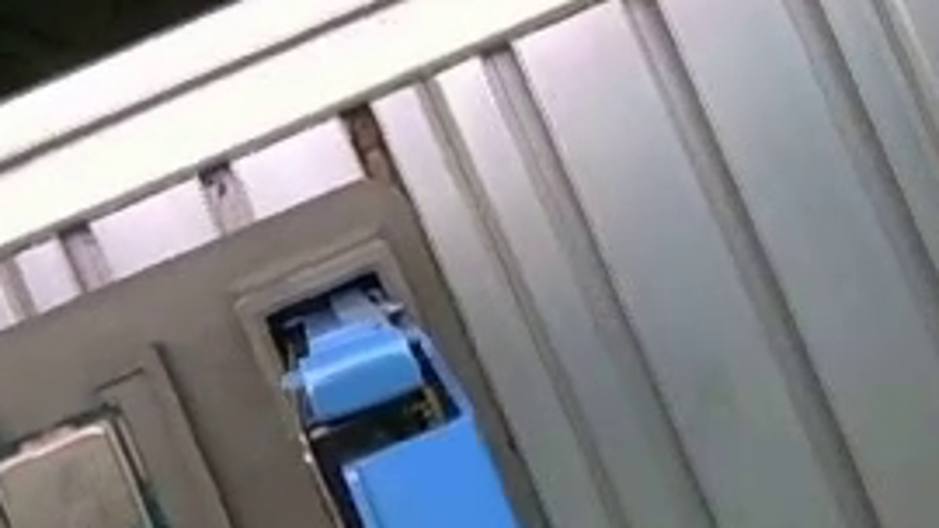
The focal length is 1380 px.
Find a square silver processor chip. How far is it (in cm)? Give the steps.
Pixel: (74, 505)
Edges: (9, 527), (138, 475)
Apparent size = sqrt((138 - 9)^2 + (527 - 475)^2) = 139 px
True size: about 3.4 cm
Depth = focal length * true size / apparent size = 1380 * 3.4 / 139 = 33.8 cm
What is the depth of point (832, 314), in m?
0.360
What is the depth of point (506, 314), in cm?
35.9
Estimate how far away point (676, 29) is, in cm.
36.1
